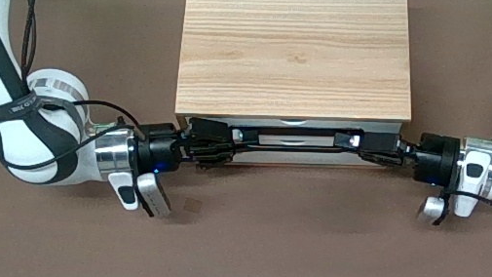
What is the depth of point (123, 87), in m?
1.188
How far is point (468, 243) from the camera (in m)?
1.088
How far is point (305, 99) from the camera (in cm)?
93.7
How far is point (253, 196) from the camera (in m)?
1.120
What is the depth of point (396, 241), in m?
1.089
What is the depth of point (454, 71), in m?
1.195
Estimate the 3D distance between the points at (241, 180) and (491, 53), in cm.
53.5
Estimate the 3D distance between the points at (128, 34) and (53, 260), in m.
0.453
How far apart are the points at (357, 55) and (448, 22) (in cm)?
36.0
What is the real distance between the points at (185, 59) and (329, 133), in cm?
24.5
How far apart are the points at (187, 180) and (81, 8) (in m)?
0.421
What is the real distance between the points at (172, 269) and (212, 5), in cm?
43.8
